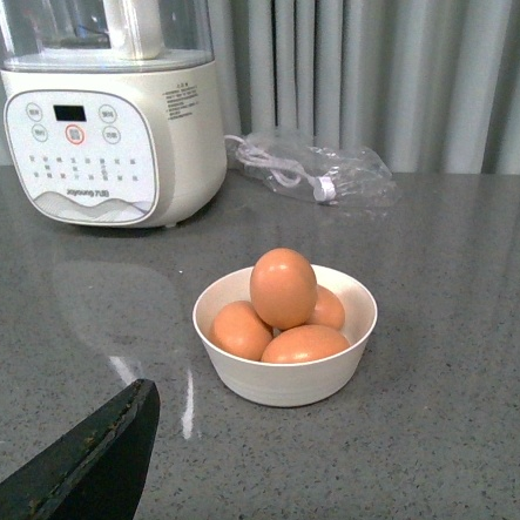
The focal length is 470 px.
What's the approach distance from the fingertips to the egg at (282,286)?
around 17 cm
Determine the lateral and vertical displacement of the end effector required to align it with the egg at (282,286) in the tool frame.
left by 2 cm / down by 7 cm
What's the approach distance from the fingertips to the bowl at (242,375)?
around 13 cm
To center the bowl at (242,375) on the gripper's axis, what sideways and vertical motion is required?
left by 4 cm / down by 11 cm
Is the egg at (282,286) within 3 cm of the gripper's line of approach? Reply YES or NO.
NO
